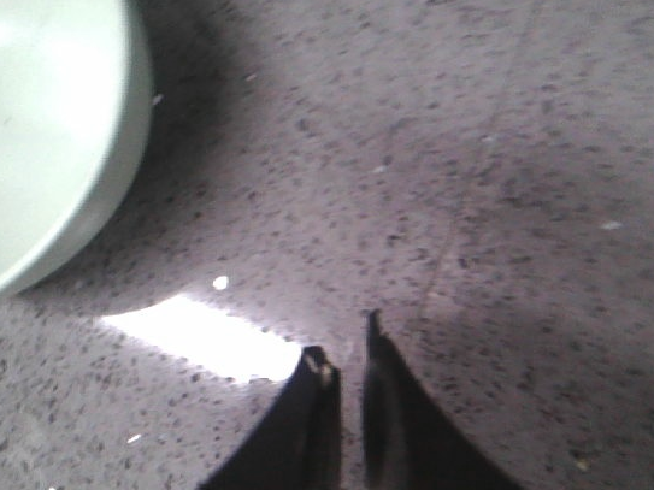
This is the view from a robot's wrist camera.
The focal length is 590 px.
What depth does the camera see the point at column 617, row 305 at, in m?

0.161

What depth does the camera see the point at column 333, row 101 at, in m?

0.178

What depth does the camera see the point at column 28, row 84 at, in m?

0.190

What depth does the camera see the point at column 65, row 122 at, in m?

0.187

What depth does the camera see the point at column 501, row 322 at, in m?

0.165

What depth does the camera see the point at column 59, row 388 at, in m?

0.182

